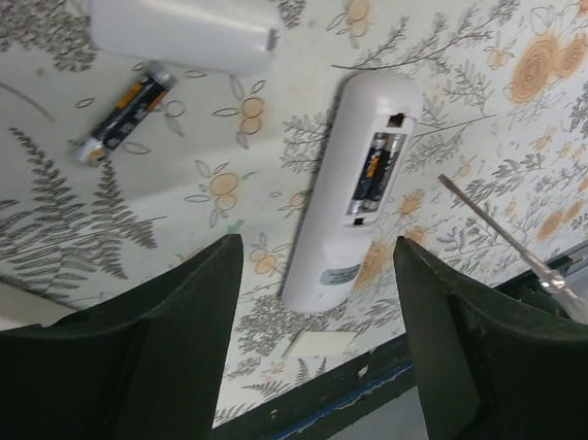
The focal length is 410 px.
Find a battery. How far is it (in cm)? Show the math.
Pixel: (157, 81)
Opposite edges: (83, 162), (165, 70)
Apparent span = √((165 − 83)² + (162 − 70)²) = 123 px
Real span ≈ 4.1 cm
Depth = focal length × real span ÷ apparent span = 410 × 4.1 ÷ 123 = 13.7 cm
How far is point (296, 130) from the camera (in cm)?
18.5
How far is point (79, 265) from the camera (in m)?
0.163
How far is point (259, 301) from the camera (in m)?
0.234
